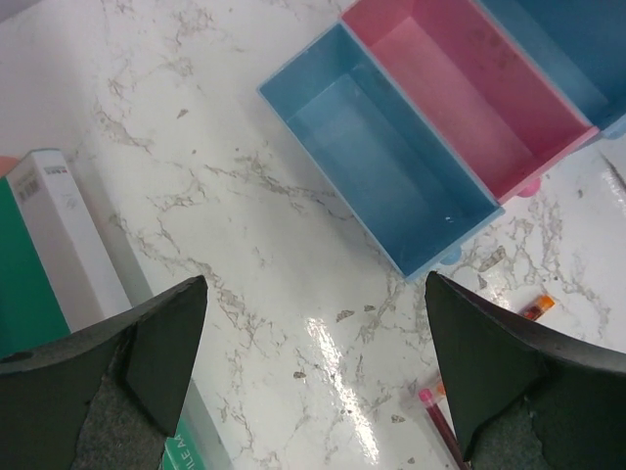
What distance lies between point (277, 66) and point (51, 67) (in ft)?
0.723

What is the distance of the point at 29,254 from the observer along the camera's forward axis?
1.006ft

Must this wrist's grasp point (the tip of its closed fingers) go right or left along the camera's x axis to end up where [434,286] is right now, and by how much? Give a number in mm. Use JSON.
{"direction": "right", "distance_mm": 43}

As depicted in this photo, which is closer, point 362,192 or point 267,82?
point 267,82

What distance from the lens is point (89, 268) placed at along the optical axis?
11.56 inches

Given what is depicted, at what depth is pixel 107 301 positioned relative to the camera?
0.958 feet

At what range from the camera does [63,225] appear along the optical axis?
0.296m

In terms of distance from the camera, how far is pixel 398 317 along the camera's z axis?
0.310 meters

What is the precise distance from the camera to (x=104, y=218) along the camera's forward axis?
0.344 metres

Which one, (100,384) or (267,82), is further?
(267,82)

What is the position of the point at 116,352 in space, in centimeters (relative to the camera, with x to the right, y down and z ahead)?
(-4.5, 2.6, 8.4)

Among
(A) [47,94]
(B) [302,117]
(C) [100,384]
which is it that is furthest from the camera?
(A) [47,94]

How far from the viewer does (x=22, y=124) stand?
0.361 meters

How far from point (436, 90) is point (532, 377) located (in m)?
0.290

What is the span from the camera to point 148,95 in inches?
13.74

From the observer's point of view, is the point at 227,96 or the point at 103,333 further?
the point at 227,96

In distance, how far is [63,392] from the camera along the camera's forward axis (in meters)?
0.067

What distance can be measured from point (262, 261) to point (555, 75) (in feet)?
0.929

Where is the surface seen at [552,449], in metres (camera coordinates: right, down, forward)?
(0.043, 0.040, 0.070)

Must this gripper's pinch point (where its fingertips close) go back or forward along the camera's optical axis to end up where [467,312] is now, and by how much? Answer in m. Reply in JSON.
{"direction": "back", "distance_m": 0.042}

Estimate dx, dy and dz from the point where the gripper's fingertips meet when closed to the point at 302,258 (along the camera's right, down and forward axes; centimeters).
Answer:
(-1.2, 0.0, 17.3)

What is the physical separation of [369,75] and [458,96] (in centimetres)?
8.3

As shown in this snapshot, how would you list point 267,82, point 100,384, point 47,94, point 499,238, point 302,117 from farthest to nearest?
point 47,94 > point 302,117 > point 499,238 > point 267,82 > point 100,384

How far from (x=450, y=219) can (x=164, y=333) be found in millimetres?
254

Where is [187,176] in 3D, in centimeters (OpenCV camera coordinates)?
(-11.6, -5.3, 33.9)

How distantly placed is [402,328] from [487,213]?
0.388 feet

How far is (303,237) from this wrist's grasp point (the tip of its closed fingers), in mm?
175
